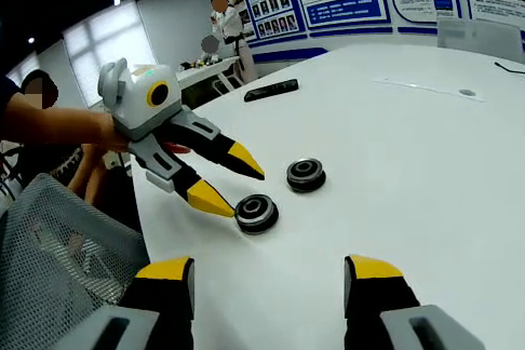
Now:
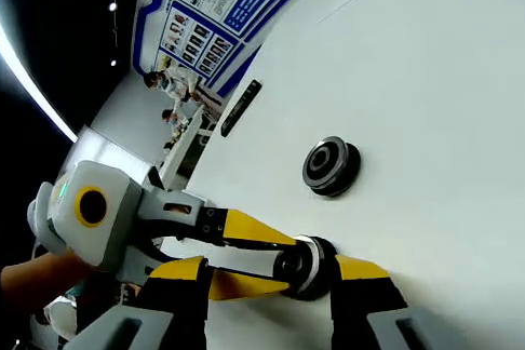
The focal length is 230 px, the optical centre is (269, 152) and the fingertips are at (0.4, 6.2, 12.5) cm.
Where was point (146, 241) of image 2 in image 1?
[163, 138]
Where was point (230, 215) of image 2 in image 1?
[235, 146]
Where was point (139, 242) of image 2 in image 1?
[159, 136]
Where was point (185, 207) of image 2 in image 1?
[207, 129]
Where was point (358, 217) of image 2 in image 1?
[300, 209]
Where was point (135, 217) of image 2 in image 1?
[168, 120]
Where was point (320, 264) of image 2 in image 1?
[265, 218]
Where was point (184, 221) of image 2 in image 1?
[205, 135]
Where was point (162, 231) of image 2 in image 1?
[179, 137]
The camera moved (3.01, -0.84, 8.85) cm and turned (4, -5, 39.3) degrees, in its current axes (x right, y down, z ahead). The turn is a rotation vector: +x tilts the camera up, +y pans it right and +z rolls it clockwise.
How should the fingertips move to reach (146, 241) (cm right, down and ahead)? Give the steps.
Same point in image 1: (163, 138)
Lens distortion: too large to triangulate
Depth by eye ≈ 15.1 cm
Right of the camera ≈ -9.6 cm
Down from the camera ≈ 6.9 cm
Offset = (right, down, depth) - fingertips = (-9.6, 6.9, 15.1) - (0.4, 6.2, 12.5) = (-10.0, 0.7, 2.6) cm
Between the fingers? no
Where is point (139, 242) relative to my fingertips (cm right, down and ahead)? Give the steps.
Same point in image 1: (159, 136)
Lens distortion: too large to triangulate
Depth by eye ≈ 14.6 cm
Right of the camera ≈ -9.9 cm
Down from the camera ≈ 6.9 cm
Offset = (right, down, depth) - fingertips = (-9.9, 6.9, 14.6) - (0.4, 6.2, 12.5) = (-10.3, 0.7, 2.1) cm
Between the fingers? no
